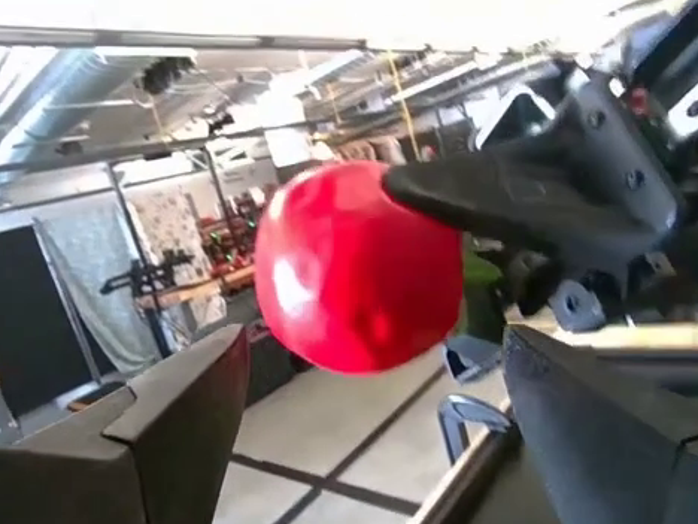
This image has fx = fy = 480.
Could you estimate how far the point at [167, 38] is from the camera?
3.69 meters.
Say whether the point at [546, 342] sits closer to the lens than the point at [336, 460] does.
Yes.
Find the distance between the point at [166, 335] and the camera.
3.74 meters.
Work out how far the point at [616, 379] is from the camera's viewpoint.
0.08 meters.
